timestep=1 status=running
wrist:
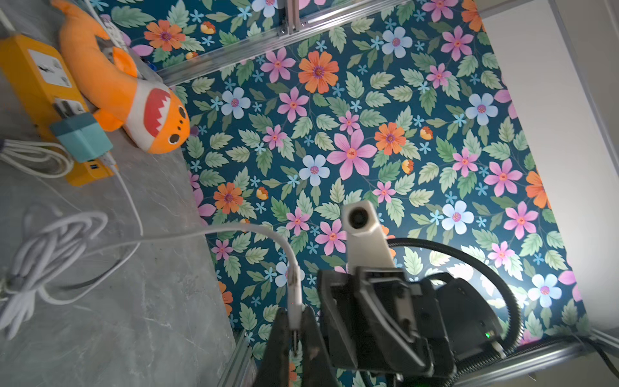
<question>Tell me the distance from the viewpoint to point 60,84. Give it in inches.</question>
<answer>Approx. 10.4 inches.</answer>
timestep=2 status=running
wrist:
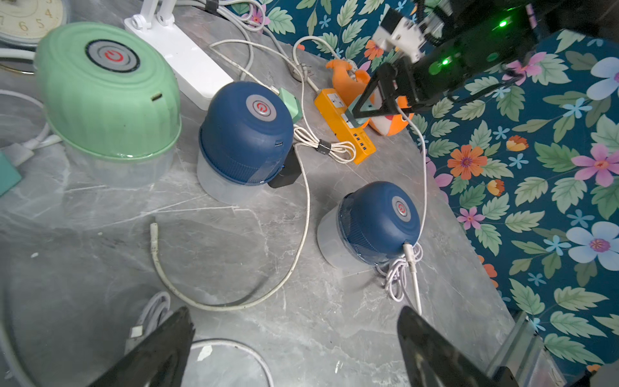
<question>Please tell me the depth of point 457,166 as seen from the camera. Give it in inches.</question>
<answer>Approx. 24.4 inches.</answer>
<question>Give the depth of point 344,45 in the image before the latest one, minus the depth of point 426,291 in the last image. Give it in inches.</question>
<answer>10.3 inches.</answer>
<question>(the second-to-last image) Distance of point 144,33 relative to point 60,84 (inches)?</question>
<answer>Approx. 11.9 inches.</answer>
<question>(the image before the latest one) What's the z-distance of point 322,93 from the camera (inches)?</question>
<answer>Approx. 25.3 inches.</answer>
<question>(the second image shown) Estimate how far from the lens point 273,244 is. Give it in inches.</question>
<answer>Approx. 10.7 inches.</answer>
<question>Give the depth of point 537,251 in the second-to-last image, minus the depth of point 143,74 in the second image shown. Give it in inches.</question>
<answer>18.6 inches.</answer>
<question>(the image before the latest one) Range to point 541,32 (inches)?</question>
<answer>Approx. 26.4 inches.</answer>
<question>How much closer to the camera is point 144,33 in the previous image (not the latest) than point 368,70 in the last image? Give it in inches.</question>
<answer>8.7 inches.</answer>
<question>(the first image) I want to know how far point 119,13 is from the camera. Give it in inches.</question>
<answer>Approx. 16.6 inches.</answer>
